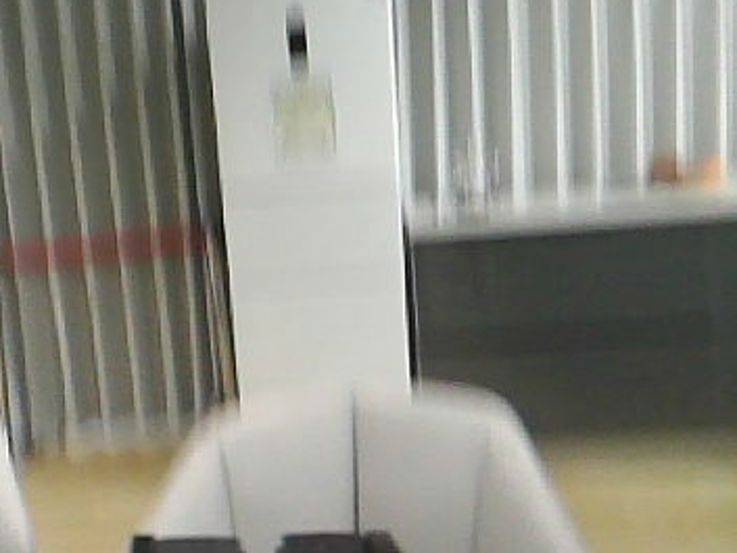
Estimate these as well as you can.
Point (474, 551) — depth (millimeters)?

1060 millimetres.

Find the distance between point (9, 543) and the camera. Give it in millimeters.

1114 millimetres.

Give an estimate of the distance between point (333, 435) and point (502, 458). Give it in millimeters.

187 millimetres.

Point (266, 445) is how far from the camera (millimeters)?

1121 millimetres.

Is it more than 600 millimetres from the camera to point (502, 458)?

Yep.

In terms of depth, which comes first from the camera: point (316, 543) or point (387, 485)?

Point (316, 543).

